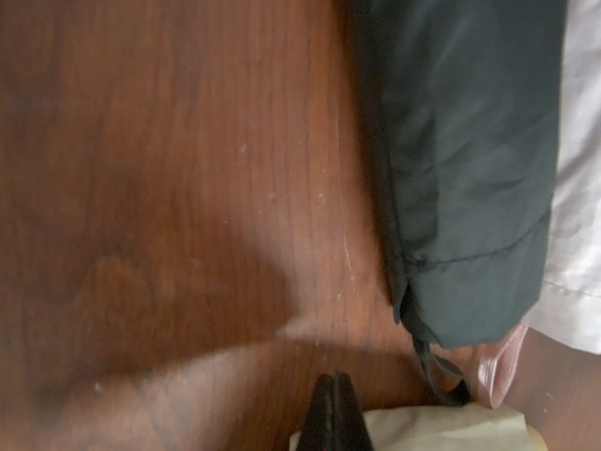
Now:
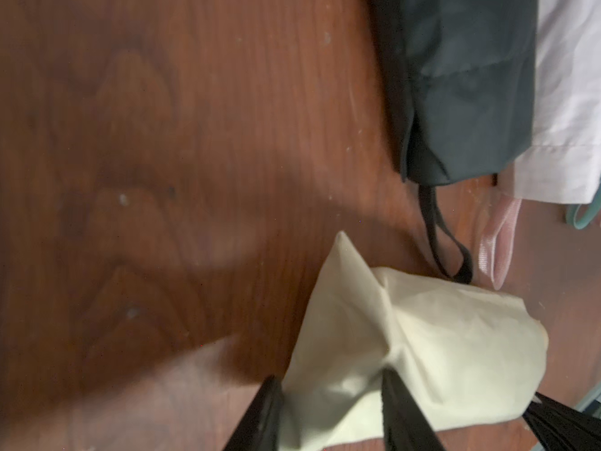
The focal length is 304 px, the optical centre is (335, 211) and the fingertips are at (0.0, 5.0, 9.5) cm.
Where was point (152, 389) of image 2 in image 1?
out of view
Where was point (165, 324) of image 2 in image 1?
out of view
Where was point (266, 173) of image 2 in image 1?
[249, 335]
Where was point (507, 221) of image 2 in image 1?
[511, 343]
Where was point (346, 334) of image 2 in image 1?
out of view
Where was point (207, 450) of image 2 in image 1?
out of view
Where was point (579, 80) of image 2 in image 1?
[600, 233]
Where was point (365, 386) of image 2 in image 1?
out of view
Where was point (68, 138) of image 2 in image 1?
[43, 346]
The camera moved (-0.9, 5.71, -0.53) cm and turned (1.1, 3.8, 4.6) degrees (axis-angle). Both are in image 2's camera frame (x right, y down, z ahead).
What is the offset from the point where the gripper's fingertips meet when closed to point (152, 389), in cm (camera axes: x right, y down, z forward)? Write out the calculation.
Same point in image 1: out of view, so can't triangulate
Estimated depth: about 10.1 cm
Right of the camera: about -6.1 cm
Down from the camera: about 5.5 cm
From the fingertips = (right, down, depth) - fingertips = (-6.1, 5.5, 10.1) - (0.0, 5.0, 9.5) = (-6.1, 0.5, 0.6) cm
Between the fingers? no
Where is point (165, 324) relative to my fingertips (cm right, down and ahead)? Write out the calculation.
Same point in image 1: out of view, so can't triangulate
Estimated depth: about 9.8 cm
Right of the camera: about -5.5 cm
Down from the camera: about 3.4 cm
From the fingertips = (right, down, depth) - fingertips = (-5.5, 3.4, 9.8) - (0.0, 5.0, 9.5) = (-5.5, -1.6, 0.3) cm
Between the fingers? no
